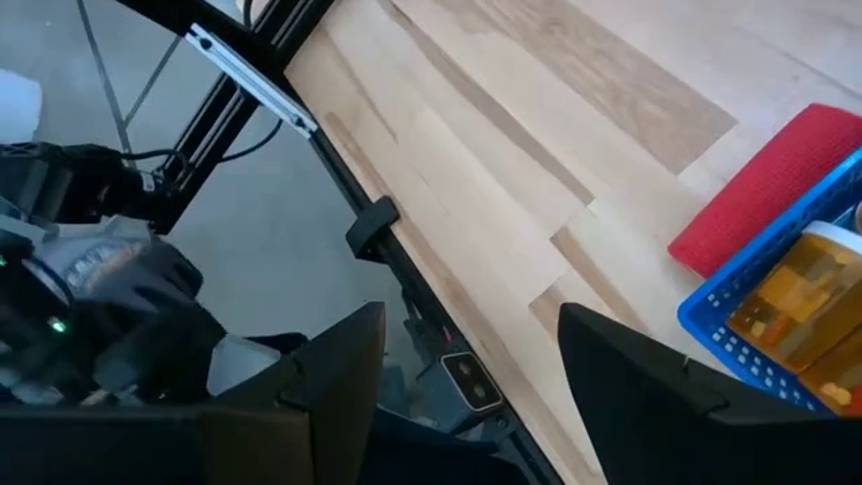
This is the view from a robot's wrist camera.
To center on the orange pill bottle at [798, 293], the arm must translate right.
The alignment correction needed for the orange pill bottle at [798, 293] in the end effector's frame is 18.3 centimetres to the right and 4.7 centimetres down.
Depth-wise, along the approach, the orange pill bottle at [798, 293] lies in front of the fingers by 11.1 centimetres.
